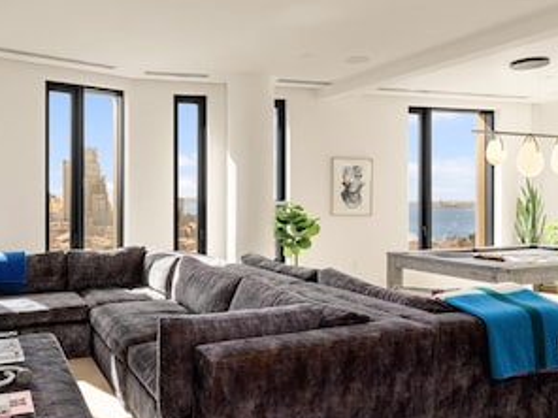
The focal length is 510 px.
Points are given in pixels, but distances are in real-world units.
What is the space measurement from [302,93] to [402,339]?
5.17 m

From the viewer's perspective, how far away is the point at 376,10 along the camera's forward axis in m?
4.16

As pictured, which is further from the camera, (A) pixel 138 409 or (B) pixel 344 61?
(B) pixel 344 61

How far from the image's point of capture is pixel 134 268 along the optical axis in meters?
4.97

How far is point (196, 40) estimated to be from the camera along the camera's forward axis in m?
4.65

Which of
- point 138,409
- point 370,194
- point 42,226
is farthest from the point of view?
point 370,194

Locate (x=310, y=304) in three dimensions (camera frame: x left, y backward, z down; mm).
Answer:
(-130, -2576, 465)

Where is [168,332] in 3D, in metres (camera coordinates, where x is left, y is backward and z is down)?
(0.47, -2.08, 0.51)

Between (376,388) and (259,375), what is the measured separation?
59 centimetres

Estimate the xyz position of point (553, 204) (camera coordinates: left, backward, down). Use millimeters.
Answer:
(-3932, -8320, -76)

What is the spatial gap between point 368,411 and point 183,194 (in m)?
4.44

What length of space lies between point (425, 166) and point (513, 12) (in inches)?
151

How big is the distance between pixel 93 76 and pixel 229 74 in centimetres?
155

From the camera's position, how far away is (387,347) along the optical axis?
2358 millimetres

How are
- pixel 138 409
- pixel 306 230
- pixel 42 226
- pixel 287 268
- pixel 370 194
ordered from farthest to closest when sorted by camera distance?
pixel 370 194 > pixel 306 230 > pixel 42 226 > pixel 287 268 > pixel 138 409

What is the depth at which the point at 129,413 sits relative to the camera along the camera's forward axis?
3048 mm

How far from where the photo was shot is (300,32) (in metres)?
4.63

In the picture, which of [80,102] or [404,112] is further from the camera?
[404,112]

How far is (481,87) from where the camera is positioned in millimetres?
7232

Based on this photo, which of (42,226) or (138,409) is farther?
(42,226)

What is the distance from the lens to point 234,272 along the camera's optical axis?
365 cm

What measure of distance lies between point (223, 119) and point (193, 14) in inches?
95.3

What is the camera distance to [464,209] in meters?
8.46
